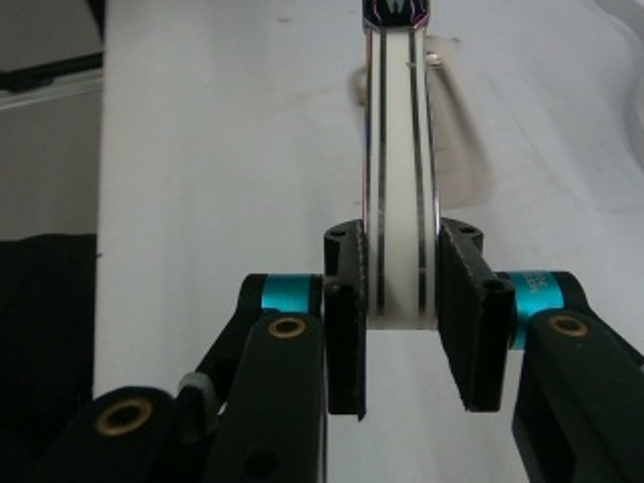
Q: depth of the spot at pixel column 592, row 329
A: 6.5 centimeters
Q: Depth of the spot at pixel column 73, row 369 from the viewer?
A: 37.3 centimeters
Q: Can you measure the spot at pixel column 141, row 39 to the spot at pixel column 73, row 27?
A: 131.6 centimeters
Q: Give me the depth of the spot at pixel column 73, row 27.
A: 141.2 centimeters
